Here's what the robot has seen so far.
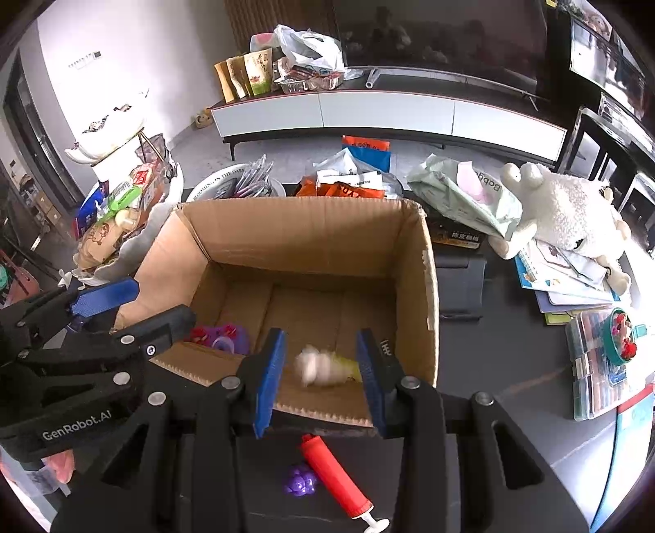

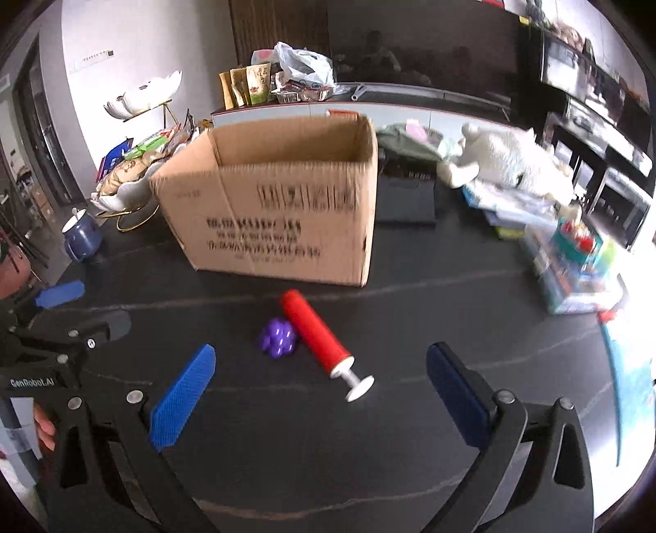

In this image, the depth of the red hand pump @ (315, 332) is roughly 23 cm.
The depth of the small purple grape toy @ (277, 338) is 23 cm.
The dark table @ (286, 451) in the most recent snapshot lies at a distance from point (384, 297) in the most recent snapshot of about 19 cm.
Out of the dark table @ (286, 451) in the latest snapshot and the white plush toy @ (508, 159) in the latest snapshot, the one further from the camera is the white plush toy.
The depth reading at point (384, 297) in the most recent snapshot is 27 cm.
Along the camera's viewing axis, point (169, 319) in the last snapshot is 27 cm out.
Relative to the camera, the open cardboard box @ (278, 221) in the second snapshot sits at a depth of 23 cm.
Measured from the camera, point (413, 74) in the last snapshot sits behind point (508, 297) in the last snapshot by 84 cm.
